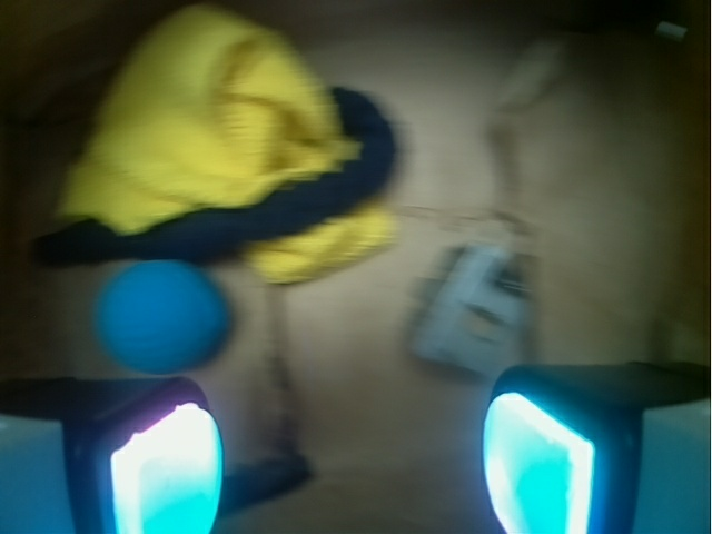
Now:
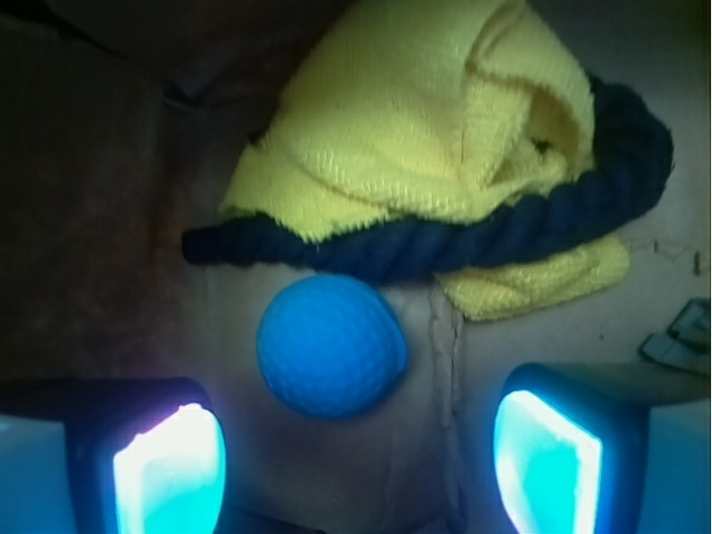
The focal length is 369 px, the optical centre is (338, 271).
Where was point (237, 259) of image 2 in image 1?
[81, 258]
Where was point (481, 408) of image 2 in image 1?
[297, 352]
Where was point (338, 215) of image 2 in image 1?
[149, 212]
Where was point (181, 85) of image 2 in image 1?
[13, 116]
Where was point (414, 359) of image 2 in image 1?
[239, 321]
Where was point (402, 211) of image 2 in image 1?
[198, 204]
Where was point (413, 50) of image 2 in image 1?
[179, 80]
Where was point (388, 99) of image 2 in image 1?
[175, 116]
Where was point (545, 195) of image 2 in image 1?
[303, 181]
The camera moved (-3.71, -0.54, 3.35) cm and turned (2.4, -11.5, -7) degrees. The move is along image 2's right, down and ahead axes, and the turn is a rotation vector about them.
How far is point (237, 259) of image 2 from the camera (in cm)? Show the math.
In image 1: (81, 258)
Lens distortion: too large to triangulate
Estimated depth ≈ 12.6 cm
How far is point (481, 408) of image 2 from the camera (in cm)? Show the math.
In image 1: (297, 352)
Lens distortion: small
Corrected for the turn = (297, 352) rotated by (-2.4, 11.5, 7) degrees = (361, 367)
Disparity in x = 361 - 481 = -120 px
Pixels from centre = 361 - 338 = 23 px
Depth = (focal length · move right - pixels from centre · move ahead) / disparity = (369 · (-3.71) - 23 · 3.35) / (-120) = (-1368.99 - 77.05) / (-120) = -1446.04 / (-120) = 12.1 cm
